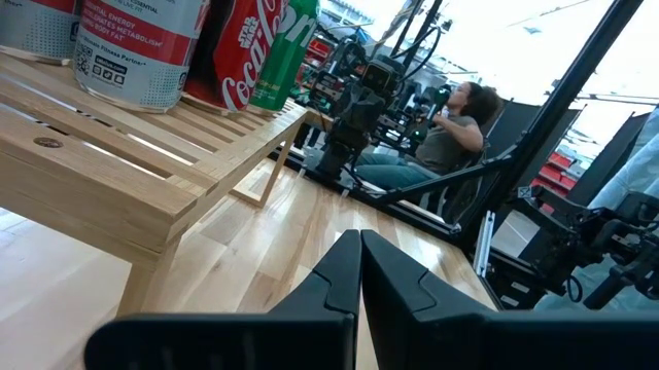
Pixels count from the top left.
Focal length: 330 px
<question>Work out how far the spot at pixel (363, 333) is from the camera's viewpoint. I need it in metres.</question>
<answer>0.368 metres</answer>
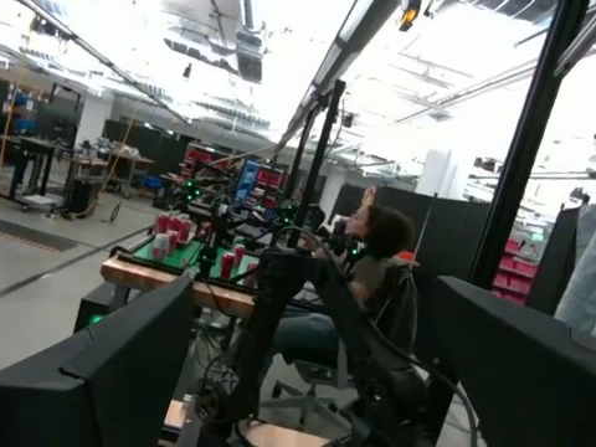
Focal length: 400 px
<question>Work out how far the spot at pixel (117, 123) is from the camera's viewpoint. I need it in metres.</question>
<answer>5.618 metres</answer>
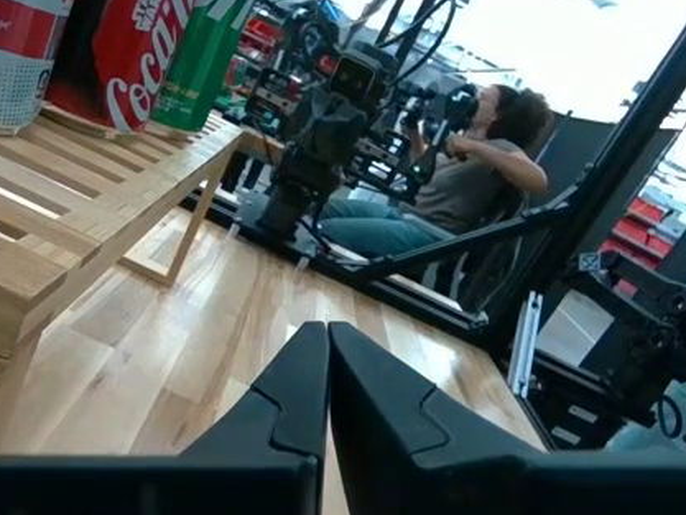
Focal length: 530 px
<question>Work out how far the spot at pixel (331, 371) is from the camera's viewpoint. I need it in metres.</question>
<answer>0.085 metres</answer>
